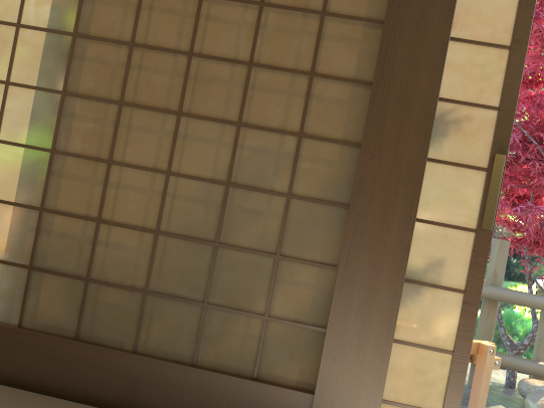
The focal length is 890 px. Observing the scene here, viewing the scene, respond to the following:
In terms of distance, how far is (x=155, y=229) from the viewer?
3680 mm

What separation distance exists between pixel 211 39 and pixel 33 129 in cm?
85

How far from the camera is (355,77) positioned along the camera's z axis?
356 cm

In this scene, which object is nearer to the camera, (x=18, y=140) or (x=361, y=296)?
(x=361, y=296)

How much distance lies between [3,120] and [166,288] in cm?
101

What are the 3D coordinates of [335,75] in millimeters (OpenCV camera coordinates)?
(255, -516, 3573)

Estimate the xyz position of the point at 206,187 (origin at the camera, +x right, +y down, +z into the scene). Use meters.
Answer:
(-0.27, -0.07, 3.65)

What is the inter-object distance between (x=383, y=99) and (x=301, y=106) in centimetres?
34

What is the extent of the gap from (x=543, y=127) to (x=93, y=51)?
4017 millimetres

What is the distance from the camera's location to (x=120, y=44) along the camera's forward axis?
12.1 feet

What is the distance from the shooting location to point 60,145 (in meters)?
3.74

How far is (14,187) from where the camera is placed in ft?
12.4

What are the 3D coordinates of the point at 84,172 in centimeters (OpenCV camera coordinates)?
(-78, -13, 372)

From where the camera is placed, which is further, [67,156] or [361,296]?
[67,156]

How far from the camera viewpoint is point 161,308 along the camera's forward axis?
3674mm

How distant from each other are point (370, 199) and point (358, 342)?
0.55 meters

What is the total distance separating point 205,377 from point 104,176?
3.04 ft

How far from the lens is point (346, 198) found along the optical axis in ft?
11.7

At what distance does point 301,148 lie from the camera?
3593 millimetres

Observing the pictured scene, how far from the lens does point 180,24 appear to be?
367cm
